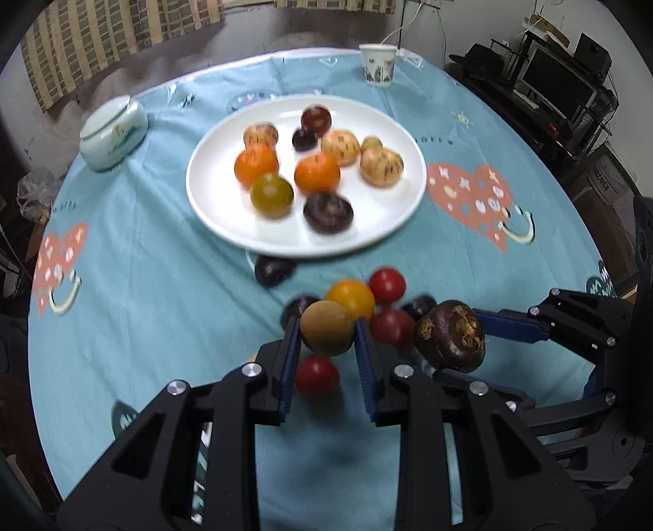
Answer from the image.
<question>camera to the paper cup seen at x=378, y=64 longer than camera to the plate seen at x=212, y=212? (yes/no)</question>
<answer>Yes.</answer>
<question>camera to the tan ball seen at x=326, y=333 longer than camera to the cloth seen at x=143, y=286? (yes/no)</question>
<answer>No.</answer>
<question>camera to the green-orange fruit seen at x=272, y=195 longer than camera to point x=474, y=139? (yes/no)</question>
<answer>No.</answer>
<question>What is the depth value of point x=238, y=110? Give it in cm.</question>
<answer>33.4</answer>
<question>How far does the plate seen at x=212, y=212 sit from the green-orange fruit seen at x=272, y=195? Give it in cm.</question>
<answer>5.9</answer>
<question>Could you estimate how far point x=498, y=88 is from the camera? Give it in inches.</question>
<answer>27.5</answer>
